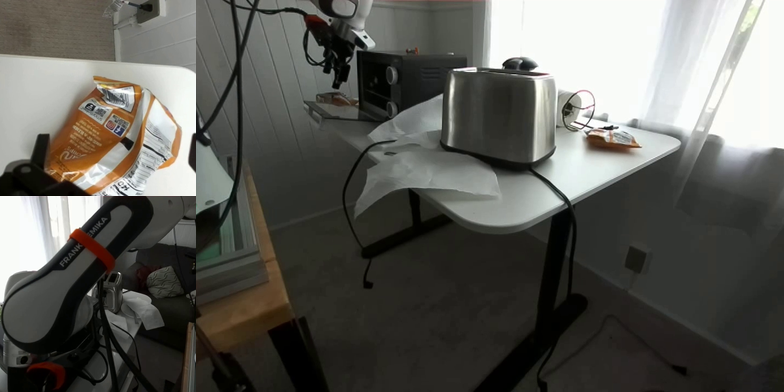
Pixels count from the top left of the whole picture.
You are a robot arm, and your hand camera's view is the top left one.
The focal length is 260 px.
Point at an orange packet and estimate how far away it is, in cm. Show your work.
Pixel: (87, 130)
Endpoints: (70, 113), (157, 170)
Apparent span = √((157 - 70)² + (170 - 113)²) = 104 px
Real span ≈ 9.9 cm
Depth = focal length · real span / apparent span = 260 · 9.9 / 104 = 24.8 cm
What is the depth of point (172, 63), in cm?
98.7
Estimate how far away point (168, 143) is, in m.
0.274
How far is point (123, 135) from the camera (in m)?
0.251
